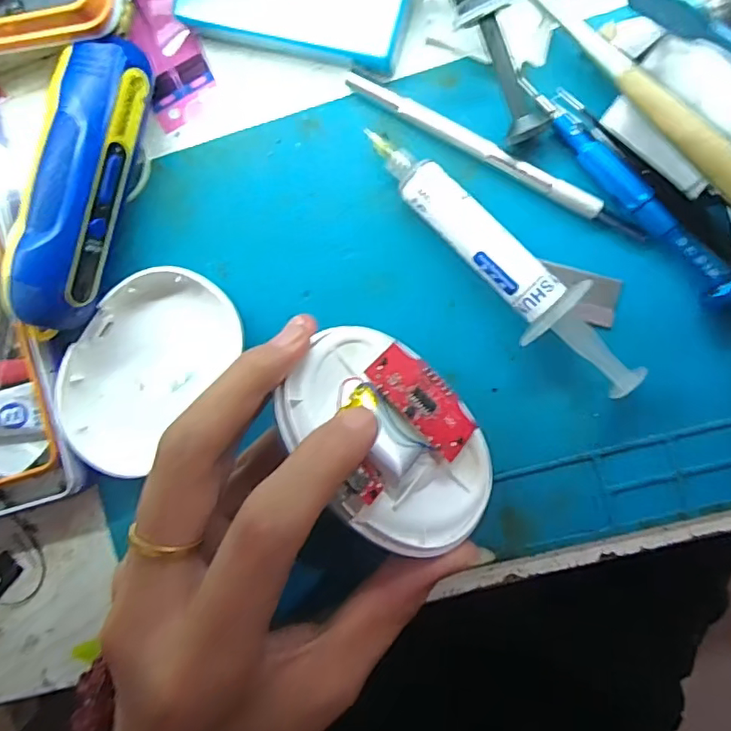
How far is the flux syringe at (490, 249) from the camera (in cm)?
21.1
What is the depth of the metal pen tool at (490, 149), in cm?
21.7
